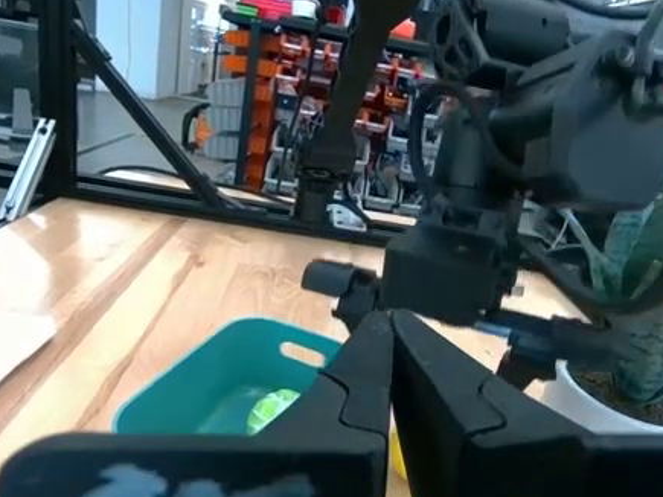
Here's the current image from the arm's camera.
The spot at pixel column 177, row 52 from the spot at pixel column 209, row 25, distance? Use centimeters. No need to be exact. 40 centimeters
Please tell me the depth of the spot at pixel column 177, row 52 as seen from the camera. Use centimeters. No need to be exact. 474 centimeters
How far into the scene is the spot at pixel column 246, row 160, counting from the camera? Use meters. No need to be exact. 2.65 meters
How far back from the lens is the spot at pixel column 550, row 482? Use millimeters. 40 millimeters
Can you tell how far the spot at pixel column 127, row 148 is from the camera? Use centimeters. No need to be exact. 365 centimeters
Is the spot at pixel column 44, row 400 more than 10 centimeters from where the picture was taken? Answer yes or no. yes
